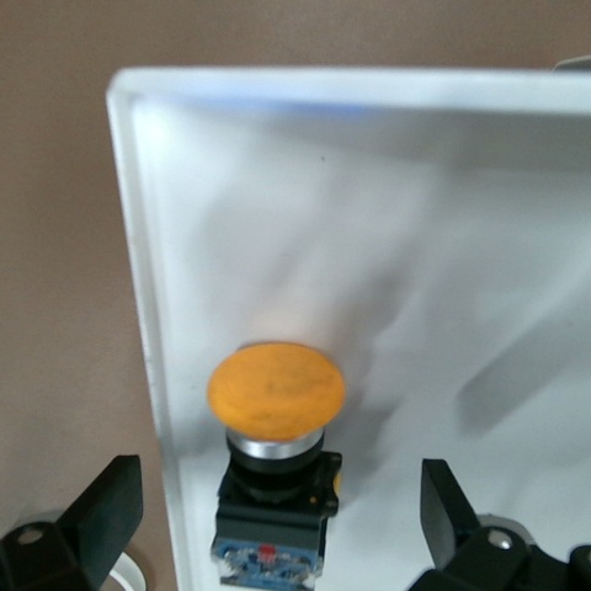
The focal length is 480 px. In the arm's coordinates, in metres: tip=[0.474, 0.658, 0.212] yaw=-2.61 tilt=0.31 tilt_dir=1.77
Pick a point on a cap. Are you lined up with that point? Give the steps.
Cap: pixel (277, 389)
Going straight down, the gripper lands at: (285, 470)
Offset right in the image ≈ -0.002 m
Offset up in the image ≈ 0.029 m
Image right, in the arm's axes = (cos(yaw), sin(yaw)) = (cos(-2.61), sin(-2.61)) = (-0.862, -0.507)
Image up, in the arm's axes = (-sin(yaw), cos(yaw)) = (0.507, -0.862)
Move = offset right · image right + offset up · image up = -0.002 · (-0.862, -0.507) + 0.029 · (0.507, -0.862) = (0.016, -0.024) m
New position = tip + move = (0.474, 0.658) + (0.016, -0.024) = (0.490, 0.634) m
Length of the move = √(0.016² + (-0.024)²) = 0.029 m
Lined up (within 0.02 m)? 0.029 ≥ 0.02, so no
